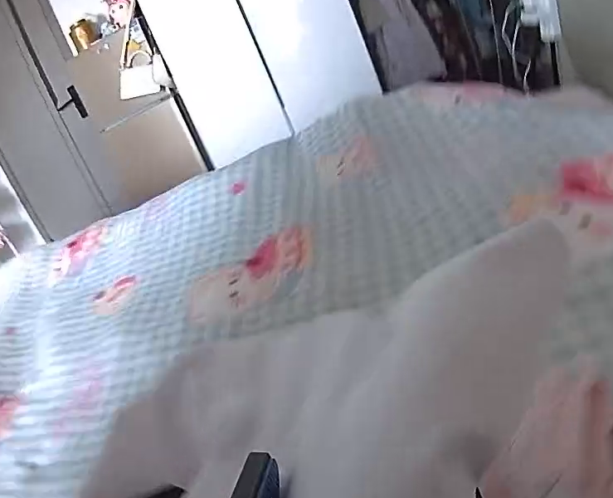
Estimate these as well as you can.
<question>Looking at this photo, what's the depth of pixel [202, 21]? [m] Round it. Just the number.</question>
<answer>1.75</answer>
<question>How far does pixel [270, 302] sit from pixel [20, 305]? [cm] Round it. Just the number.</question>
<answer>83</answer>
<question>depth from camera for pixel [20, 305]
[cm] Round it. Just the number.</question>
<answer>108</answer>
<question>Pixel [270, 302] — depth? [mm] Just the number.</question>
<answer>563</answer>
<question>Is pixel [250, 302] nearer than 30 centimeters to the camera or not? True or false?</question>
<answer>False.</answer>
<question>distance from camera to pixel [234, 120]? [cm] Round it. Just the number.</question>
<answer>105</answer>
